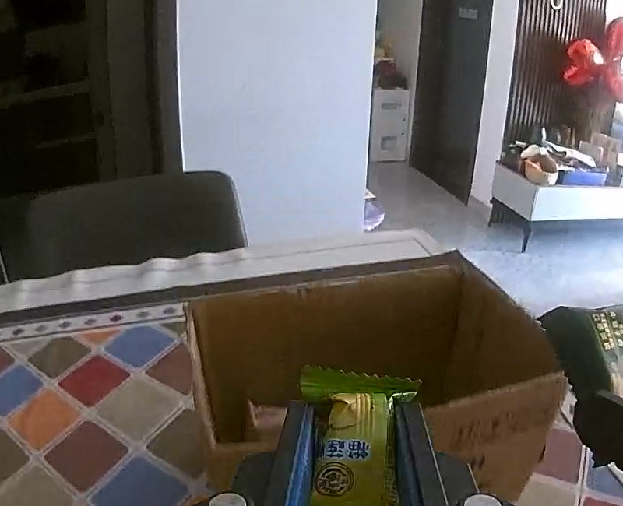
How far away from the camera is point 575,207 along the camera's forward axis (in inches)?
91.83

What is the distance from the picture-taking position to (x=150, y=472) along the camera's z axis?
1.216 ft

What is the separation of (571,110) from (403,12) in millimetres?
1681

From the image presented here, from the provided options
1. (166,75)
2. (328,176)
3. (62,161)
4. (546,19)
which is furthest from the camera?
(62,161)

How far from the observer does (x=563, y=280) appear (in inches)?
84.64

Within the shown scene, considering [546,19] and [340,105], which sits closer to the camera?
[340,105]

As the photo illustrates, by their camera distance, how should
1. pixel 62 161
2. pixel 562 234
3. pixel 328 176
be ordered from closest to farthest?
1. pixel 328 176
2. pixel 562 234
3. pixel 62 161

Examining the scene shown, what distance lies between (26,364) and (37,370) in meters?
0.025

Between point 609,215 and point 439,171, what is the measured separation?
53.91 inches

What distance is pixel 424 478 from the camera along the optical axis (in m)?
0.083

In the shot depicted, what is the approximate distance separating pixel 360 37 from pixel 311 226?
0.656 meters

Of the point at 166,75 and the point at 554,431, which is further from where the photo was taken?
the point at 166,75

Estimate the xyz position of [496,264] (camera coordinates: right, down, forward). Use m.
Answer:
(0.932, 0.048, 2.296)

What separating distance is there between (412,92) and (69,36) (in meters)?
2.610

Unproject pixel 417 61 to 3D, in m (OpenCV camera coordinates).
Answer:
(0.781, -1.492, 3.420)

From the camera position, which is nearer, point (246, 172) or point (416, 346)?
point (416, 346)

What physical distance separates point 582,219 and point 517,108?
2.390ft

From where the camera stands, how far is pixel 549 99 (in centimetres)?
244.2

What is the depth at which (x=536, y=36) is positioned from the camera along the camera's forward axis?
2250 millimetres

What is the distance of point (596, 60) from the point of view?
2192 mm

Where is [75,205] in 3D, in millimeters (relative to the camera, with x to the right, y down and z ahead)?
(-382, -82, 709)

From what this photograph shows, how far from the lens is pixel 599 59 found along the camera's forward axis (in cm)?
219.4

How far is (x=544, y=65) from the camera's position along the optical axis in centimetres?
234.1
